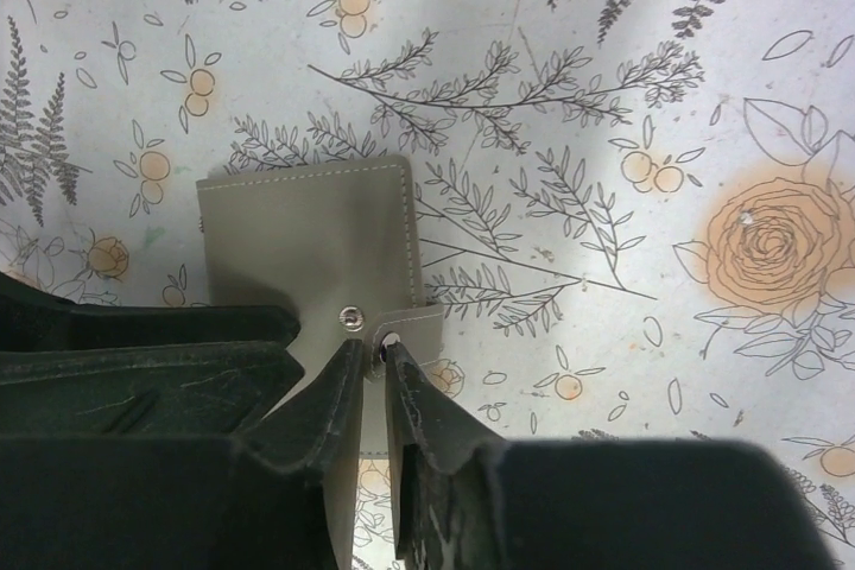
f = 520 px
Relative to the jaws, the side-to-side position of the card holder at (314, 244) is 2 cm left.
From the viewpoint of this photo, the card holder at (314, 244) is 18 cm away.
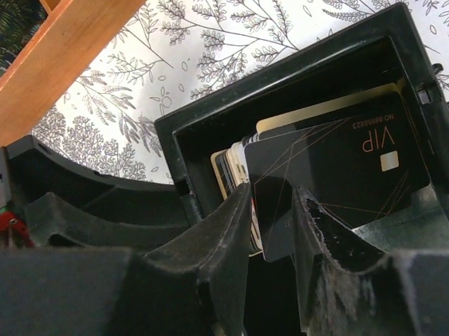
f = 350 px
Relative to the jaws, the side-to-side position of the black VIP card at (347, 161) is 3 cm right.
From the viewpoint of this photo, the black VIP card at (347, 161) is 15 cm away.
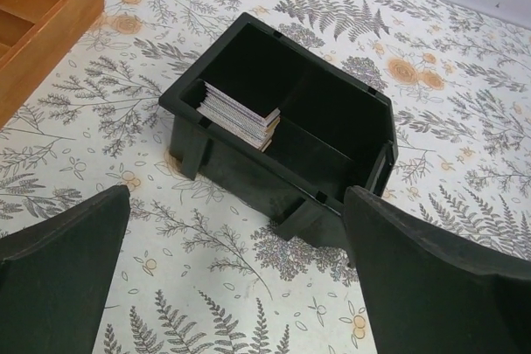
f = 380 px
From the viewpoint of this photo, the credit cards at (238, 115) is 28 cm away.
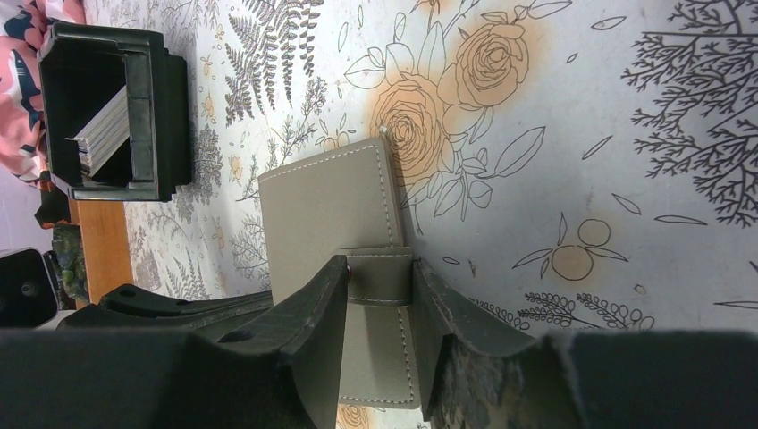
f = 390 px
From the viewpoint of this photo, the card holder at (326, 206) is 17 cm away.
